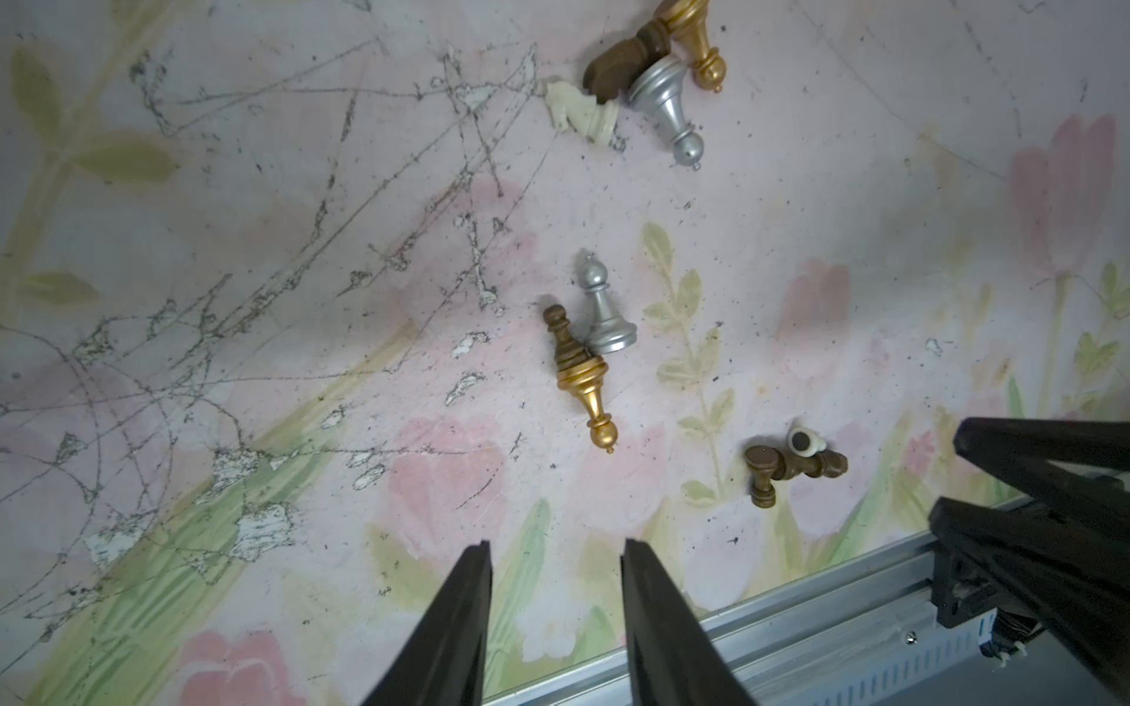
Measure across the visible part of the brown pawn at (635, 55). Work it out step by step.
Physical span ≈ 3.9 cm
Opposite edges: (588, 91), (667, 31)
Span in the image = √((667 − 588)² + (91 − 31)²) = 99 px
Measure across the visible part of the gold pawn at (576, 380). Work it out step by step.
Physical span ≈ 2.1 cm
Opposite edges: (558, 384), (605, 374)
Span in the image = √((605 − 558)² + (384 − 374)²) = 48 px
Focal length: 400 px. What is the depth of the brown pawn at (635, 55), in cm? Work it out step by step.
Depth = focal length × physical span ÷ span in the image = 400 × 3.9 ÷ 99 = 15.8 cm
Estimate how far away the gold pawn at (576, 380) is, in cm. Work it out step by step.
Depth = focal length × physical span ÷ span in the image = 400 × 2.1 ÷ 48 = 17.5 cm
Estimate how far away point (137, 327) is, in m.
0.150
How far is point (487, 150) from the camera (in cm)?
16.9
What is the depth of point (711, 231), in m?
0.203
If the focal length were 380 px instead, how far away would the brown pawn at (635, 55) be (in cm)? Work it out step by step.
Depth = focal length × physical span ÷ span in the image = 380 × 3.9 ÷ 99 = 15.0 cm
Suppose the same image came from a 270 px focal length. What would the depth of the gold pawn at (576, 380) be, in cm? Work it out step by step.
Depth = focal length × physical span ÷ span in the image = 270 × 2.1 ÷ 48 = 11.8 cm
